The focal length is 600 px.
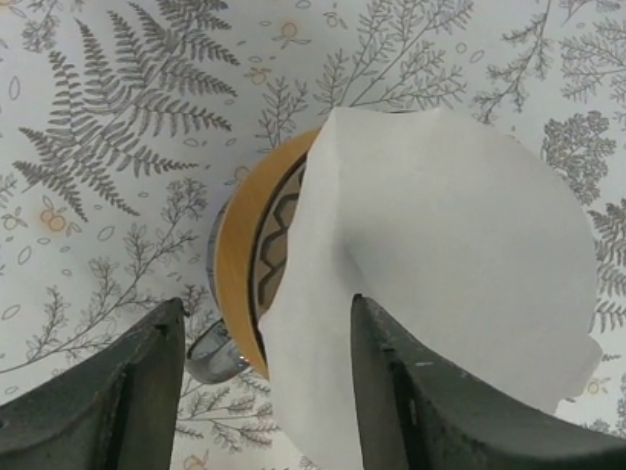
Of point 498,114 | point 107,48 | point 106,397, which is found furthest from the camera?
point 498,114

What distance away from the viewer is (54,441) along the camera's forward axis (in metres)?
0.064

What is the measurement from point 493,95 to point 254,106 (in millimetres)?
150

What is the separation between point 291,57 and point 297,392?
223 millimetres

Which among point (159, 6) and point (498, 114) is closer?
point (159, 6)

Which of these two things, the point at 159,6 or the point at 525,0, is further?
the point at 525,0

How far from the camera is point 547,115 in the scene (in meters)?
0.388

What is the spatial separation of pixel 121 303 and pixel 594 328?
11.73 inches

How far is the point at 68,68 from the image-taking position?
320 millimetres

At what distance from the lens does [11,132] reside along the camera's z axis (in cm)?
31.3

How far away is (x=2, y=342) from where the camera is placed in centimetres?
31.4

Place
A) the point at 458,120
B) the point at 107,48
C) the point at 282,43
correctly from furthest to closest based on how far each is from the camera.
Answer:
the point at 282,43 > the point at 107,48 > the point at 458,120

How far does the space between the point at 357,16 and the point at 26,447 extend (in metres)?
0.340

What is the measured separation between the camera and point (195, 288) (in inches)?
13.32

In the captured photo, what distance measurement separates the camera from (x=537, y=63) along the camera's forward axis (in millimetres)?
385

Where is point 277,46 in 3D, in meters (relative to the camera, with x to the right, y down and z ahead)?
(-0.021, -0.109, 0.347)

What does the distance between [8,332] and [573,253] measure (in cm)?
28.1

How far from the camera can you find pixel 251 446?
34.8cm

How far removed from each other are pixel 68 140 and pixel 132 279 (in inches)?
3.32

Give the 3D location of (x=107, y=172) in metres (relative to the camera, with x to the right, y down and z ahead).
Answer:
(-0.114, -0.035, 0.326)

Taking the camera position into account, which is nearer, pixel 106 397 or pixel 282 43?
pixel 106 397

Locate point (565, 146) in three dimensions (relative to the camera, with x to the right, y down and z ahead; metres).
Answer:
(0.160, -0.056, 0.391)

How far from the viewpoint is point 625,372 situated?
0.405 m
